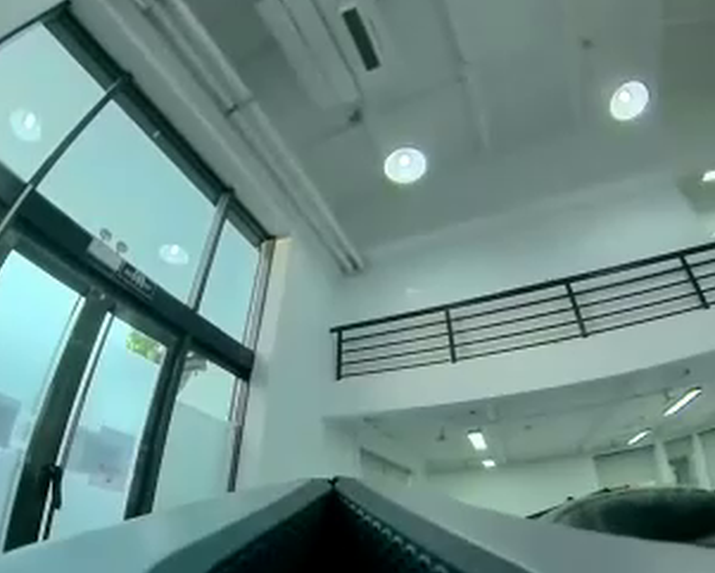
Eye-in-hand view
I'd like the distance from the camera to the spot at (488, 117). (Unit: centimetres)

481.6 cm

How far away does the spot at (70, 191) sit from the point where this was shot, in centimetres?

215.9 cm

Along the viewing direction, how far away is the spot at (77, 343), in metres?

2.003 m

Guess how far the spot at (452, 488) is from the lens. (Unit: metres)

7.444 m

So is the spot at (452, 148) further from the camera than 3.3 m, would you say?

Yep

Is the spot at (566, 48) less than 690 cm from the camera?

Yep

